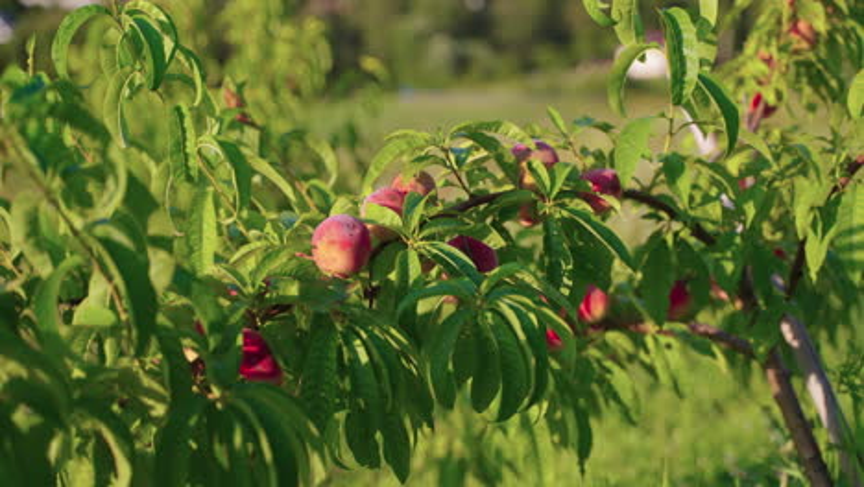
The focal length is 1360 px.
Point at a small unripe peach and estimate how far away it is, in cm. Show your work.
Pixel: (340, 246)
Edge pixels: (333, 273), (348, 214)
Size in pixels = √((348 - 333)² + (273 - 214)²) = 61 px
Real size ≈ 6.3 cm
Depth = focal length × real size / size in pixels = 1360 × 6.3 / 61 = 140.5 cm
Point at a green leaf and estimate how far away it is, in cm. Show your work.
Pixel: (132, 281)
Edge pixels: (111, 225), (148, 344)
Size in pixels = √((148 - 111)² + (344 - 225)²) = 125 px
Real size ≈ 10.2 cm
Depth = focal length × real size / size in pixels = 1360 × 10.2 / 125 = 111.0 cm
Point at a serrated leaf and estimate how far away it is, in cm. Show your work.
Pixel: (320, 373)
Edge pixels: (318, 428), (324, 318)
Size in pixels = √((324 - 318)² + (428 - 318)²) = 110 px
Real size ≈ 10.6 cm
Depth = focal length × real size / size in pixels = 1360 × 10.6 / 110 = 131.1 cm
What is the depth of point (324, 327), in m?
1.323
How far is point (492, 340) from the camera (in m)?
1.303
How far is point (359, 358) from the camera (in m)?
1.307
